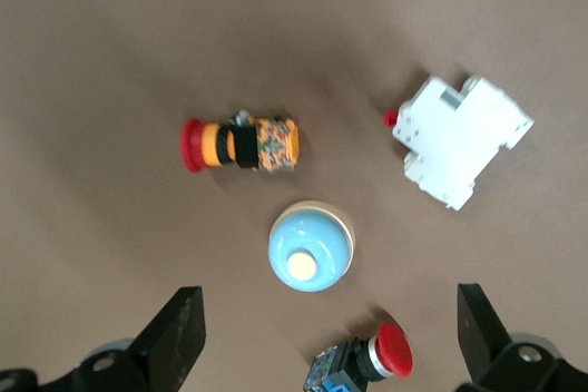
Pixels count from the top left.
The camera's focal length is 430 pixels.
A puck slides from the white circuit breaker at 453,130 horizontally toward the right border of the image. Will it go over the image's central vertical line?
No
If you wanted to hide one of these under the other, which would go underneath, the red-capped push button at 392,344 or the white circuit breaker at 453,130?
The red-capped push button
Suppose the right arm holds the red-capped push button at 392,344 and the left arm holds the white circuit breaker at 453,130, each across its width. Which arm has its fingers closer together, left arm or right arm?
Right arm
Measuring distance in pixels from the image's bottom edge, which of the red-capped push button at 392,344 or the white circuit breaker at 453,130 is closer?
The red-capped push button
